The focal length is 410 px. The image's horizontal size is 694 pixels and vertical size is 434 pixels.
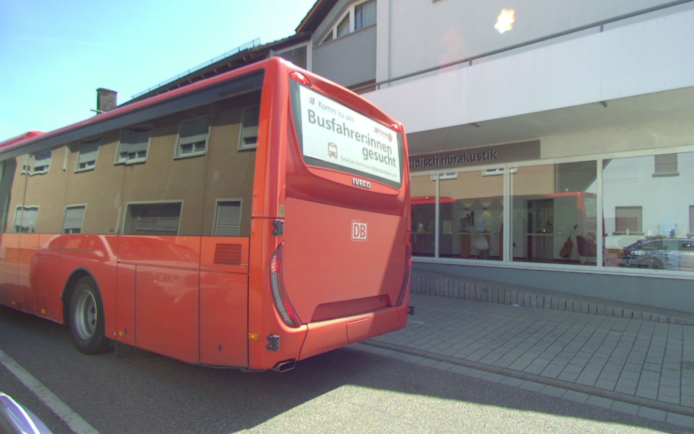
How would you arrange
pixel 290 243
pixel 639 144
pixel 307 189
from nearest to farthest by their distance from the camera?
pixel 290 243 < pixel 307 189 < pixel 639 144

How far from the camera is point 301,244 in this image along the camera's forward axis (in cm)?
320

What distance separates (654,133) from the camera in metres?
7.65

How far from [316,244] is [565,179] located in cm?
1193

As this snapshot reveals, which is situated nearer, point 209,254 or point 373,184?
point 209,254

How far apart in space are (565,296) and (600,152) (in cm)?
293

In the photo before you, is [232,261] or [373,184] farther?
[373,184]

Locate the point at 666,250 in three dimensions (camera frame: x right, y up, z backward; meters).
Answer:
(8.31, -0.84, -10.46)

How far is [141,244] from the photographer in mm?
4282

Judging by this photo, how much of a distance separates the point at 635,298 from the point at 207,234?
26.5ft

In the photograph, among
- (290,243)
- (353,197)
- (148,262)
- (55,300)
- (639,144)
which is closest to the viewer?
(290,243)

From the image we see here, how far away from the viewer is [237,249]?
343cm

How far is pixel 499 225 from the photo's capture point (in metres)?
14.1

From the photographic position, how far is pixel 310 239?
10.8ft

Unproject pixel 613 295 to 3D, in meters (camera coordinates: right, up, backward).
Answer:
(5.30, -1.50, -8.01)

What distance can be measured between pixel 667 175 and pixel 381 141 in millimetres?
10950

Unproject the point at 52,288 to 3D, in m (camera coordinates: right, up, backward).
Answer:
(-3.88, -0.93, -5.59)

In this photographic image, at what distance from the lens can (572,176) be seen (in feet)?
41.6

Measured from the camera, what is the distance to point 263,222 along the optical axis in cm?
318

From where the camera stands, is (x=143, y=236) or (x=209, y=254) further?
(x=143, y=236)

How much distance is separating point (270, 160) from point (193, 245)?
1.19 metres

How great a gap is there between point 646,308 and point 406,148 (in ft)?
20.2

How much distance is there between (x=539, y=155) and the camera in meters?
8.96
